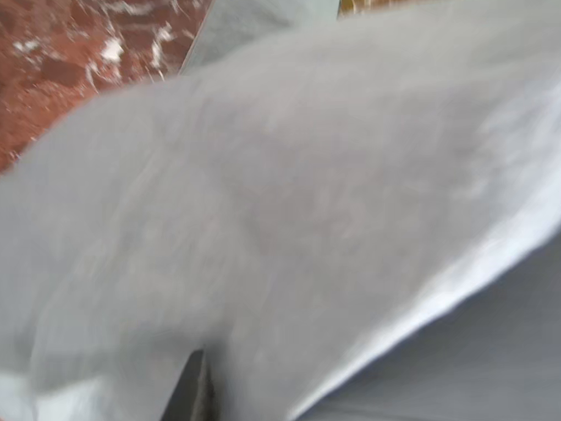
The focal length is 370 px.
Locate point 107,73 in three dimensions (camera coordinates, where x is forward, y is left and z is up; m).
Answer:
(0.297, 0.151, 0.111)

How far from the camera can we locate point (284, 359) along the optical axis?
88 millimetres

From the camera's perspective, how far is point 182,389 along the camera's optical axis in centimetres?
8.2

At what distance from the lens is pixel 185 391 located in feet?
0.27

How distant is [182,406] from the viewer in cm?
7.7

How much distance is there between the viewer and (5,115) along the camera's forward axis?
0.26 m

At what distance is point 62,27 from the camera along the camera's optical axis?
275mm

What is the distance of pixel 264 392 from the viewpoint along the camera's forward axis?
0.08 metres

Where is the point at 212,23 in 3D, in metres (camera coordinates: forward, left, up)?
(0.350, 0.070, 0.177)

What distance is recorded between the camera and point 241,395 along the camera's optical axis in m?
0.09

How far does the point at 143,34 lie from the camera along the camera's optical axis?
313 millimetres

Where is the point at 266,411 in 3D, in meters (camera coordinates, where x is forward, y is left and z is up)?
(0.081, 0.004, -0.038)
